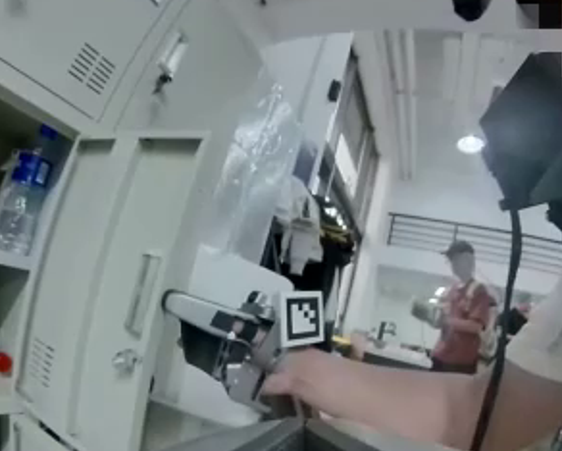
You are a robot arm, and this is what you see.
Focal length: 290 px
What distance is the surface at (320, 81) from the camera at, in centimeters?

It's roughly 235.1 cm from the lens.

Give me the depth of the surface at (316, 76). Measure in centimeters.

Around 226.6 cm.

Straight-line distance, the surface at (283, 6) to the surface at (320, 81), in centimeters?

It's about 90.4 cm.

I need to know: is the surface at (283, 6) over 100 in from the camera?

Nope.

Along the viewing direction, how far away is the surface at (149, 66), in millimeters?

Somewhere near 516 mm.

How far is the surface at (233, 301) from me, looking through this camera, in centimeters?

Estimated at 76.2 cm.

